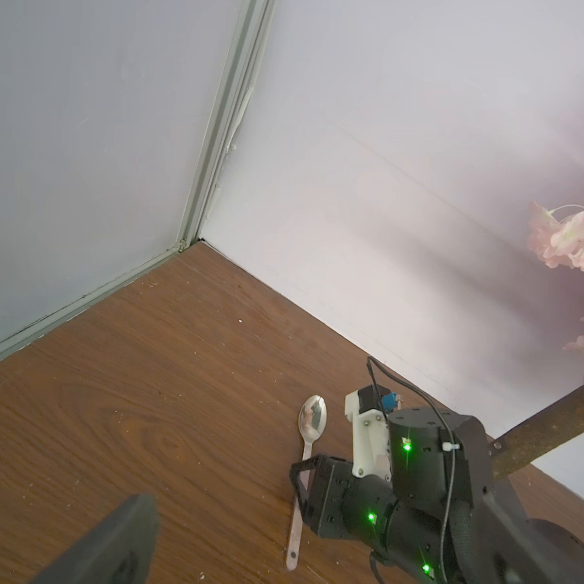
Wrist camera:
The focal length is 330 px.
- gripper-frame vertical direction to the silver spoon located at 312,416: Down.
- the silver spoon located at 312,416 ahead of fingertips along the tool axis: 30 centimetres.
